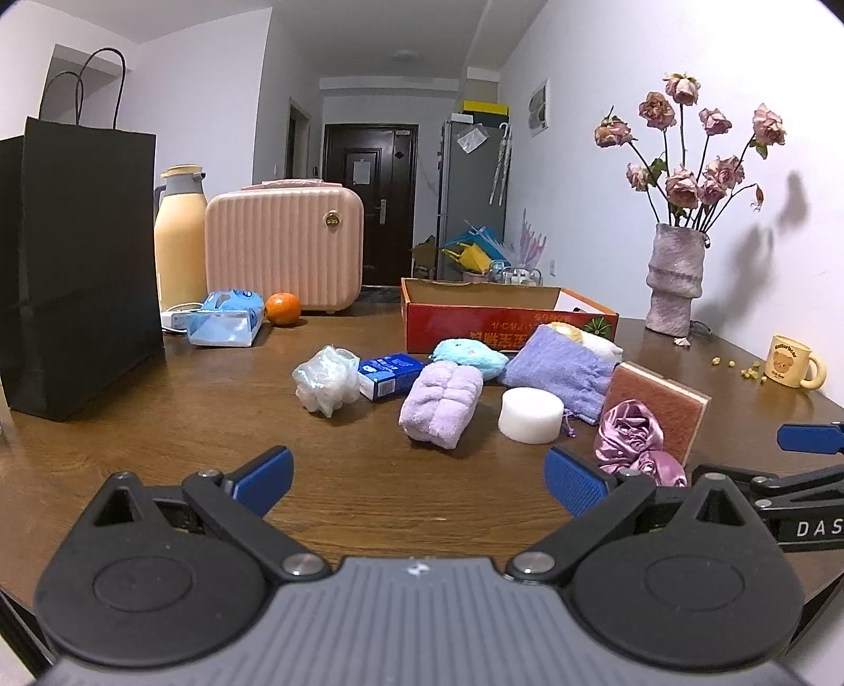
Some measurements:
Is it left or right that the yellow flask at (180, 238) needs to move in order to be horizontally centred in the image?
right
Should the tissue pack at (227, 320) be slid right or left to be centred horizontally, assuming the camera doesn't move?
right
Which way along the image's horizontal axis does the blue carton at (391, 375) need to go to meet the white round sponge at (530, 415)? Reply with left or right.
right
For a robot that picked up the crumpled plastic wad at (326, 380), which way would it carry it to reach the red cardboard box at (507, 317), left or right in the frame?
right
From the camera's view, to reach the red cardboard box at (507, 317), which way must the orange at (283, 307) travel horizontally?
right
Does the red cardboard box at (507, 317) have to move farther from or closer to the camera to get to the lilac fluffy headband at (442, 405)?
closer
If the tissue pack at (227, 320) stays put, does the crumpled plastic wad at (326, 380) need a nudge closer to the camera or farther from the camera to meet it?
farther
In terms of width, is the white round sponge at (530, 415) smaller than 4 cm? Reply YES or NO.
NO
